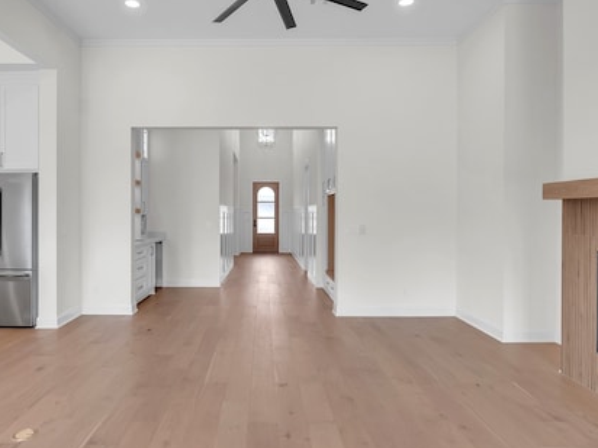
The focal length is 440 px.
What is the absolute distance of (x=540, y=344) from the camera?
14.6 ft

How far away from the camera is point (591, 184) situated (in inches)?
118

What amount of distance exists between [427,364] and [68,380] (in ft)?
9.45

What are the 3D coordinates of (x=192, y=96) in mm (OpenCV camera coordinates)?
(-1316, -1565, 5243)

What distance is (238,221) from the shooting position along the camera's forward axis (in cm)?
1468

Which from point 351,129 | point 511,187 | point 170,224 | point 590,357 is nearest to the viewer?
point 590,357

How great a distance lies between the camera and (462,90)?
210 inches

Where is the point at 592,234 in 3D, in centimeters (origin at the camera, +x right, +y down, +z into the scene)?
(207, 7, 328)

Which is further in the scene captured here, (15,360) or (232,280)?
(232,280)

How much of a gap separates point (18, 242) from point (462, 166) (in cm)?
515

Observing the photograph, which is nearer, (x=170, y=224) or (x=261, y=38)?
(x=261, y=38)

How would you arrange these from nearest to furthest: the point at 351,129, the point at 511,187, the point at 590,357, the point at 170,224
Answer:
the point at 590,357
the point at 511,187
the point at 351,129
the point at 170,224

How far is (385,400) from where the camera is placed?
9.91 feet

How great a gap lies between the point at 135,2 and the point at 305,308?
4.15 meters

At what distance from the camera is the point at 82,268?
206 inches

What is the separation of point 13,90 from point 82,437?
398 centimetres

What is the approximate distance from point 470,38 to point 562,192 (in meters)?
2.60

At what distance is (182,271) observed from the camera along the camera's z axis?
7.69 metres

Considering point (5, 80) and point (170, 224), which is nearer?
point (5, 80)

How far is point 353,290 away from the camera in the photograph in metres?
5.47

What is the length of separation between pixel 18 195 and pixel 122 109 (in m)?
1.57

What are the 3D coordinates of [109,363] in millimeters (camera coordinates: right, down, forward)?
(-1611, 1181, 3589)

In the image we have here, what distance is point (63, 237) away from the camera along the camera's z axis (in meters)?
4.77
